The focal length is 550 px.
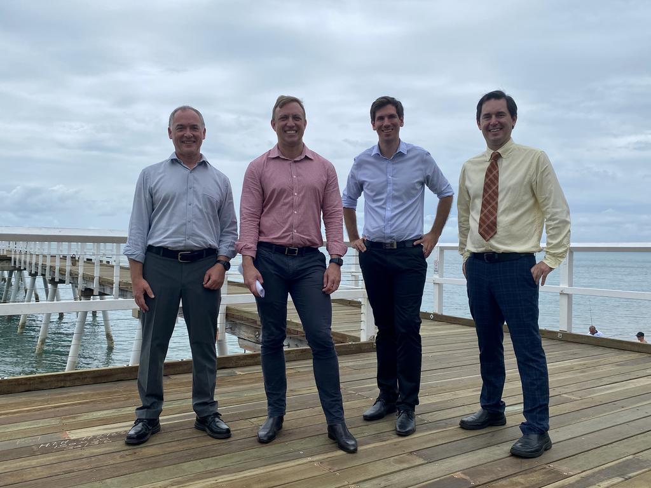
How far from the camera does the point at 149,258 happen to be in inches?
106

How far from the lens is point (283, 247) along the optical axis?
2.60 metres

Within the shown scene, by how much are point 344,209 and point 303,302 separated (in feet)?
2.81

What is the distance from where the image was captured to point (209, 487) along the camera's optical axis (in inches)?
82.0

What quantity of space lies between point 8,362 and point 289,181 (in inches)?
593

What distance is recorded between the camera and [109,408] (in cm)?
313

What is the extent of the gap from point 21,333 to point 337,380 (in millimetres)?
19471

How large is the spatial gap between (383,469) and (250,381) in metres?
1.72

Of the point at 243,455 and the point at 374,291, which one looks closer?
the point at 243,455

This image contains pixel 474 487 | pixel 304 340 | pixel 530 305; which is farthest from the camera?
pixel 304 340

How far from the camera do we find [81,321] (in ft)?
25.4

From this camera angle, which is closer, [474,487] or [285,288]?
[474,487]

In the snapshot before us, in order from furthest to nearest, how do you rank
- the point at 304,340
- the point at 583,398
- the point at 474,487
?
the point at 304,340 → the point at 583,398 → the point at 474,487

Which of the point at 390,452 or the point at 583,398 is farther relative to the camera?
the point at 583,398

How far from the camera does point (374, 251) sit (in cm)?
292

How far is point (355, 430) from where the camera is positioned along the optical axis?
2793 millimetres

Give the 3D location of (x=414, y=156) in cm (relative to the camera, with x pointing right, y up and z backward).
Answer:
(47, 47, -295)

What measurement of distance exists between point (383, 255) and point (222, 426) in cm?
117

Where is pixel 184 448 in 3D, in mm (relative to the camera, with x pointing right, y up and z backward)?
(-643, -930, -2510)

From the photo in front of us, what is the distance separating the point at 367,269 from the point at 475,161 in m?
0.79

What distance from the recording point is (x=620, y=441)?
105 inches

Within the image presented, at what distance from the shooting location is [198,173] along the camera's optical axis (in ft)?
9.04

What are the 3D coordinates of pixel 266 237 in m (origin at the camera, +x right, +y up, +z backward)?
(-0.28, 0.03, -2.63)
